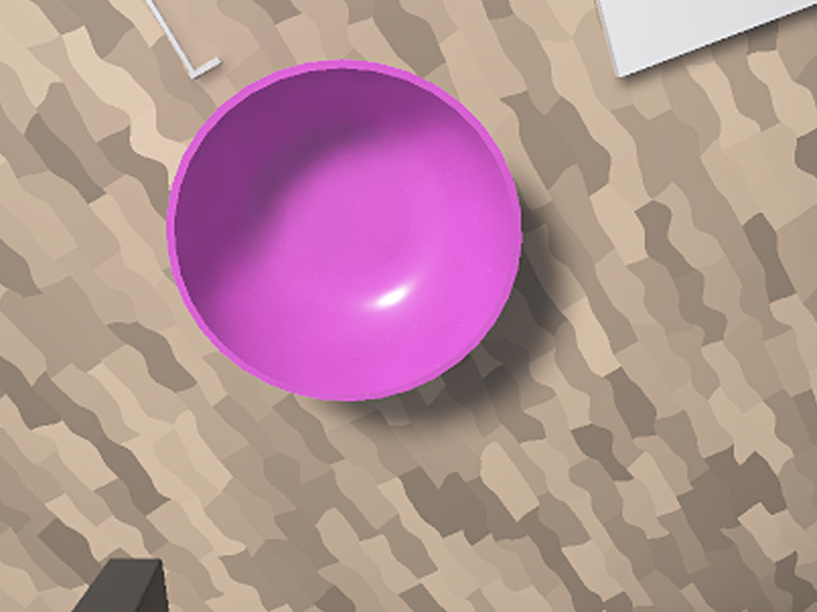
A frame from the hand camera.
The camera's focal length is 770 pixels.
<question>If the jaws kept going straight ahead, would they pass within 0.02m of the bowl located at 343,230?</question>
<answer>Nope</answer>
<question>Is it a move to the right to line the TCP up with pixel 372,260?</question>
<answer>Nope</answer>
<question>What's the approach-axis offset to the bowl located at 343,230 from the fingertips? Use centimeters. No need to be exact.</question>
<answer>24cm in the pointing direction.</answer>
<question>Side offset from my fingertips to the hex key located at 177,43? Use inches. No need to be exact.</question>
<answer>Approximately 4in left.</answer>
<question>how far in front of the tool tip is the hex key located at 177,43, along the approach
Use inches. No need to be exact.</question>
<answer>Around 9in to go.</answer>
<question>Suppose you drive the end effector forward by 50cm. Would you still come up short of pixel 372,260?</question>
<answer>Nope</answer>
